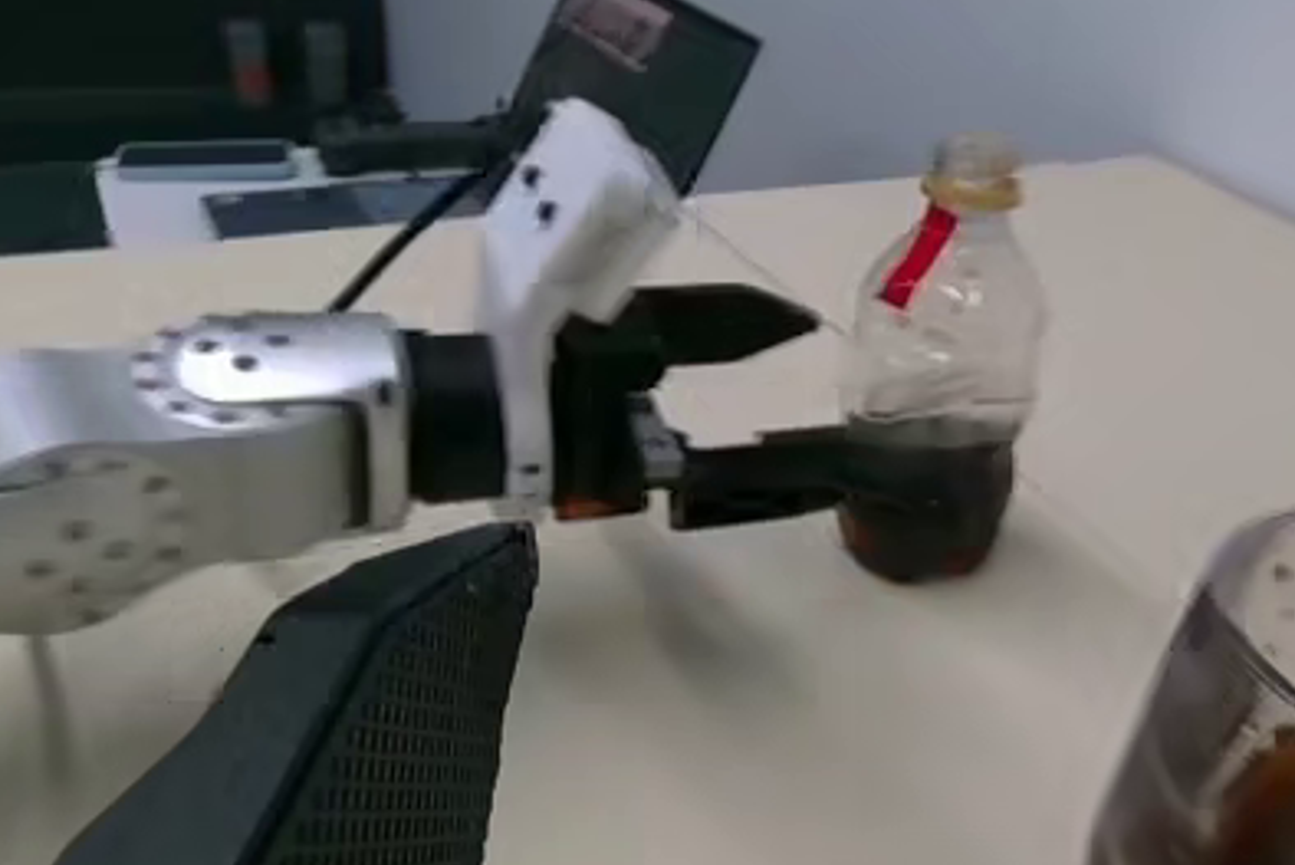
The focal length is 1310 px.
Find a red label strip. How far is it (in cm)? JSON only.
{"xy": [938, 225], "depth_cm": 42.4}
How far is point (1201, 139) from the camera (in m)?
0.93
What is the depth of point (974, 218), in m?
0.43
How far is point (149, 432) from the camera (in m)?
0.30
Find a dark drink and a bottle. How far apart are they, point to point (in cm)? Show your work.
Dark drink: pixel (931, 491), depth ~ 43.3 cm
Bottle: pixel (938, 376), depth ~ 42.3 cm
Offset across the image ~ 3.8 cm
Depth offset = 43.3 - 42.3 = 1.0 cm
Distance = sqrt(offset across the image**2 + depth offset**2) = sqrt(3.8**2 + 1.0**2) = 3.9 cm
